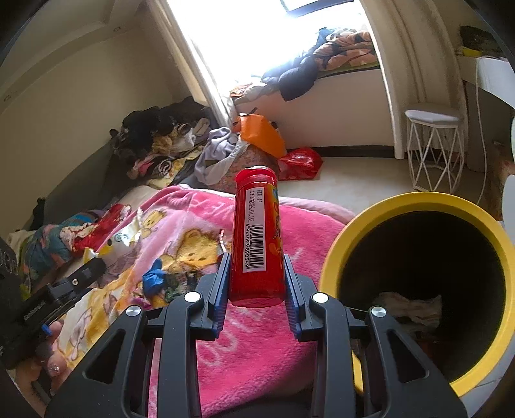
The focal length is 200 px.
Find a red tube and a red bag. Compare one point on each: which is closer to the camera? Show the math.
Red tube: at (256, 285), depth ~ 9.0 cm
Red bag: at (299, 164), depth ~ 139.6 cm
Depths: 9.0 < 139.6
Answer: red tube
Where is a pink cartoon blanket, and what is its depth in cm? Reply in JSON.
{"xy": [256, 357], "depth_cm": 17.3}
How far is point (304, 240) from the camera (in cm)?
28.2
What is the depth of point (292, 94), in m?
1.270
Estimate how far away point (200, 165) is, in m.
1.510
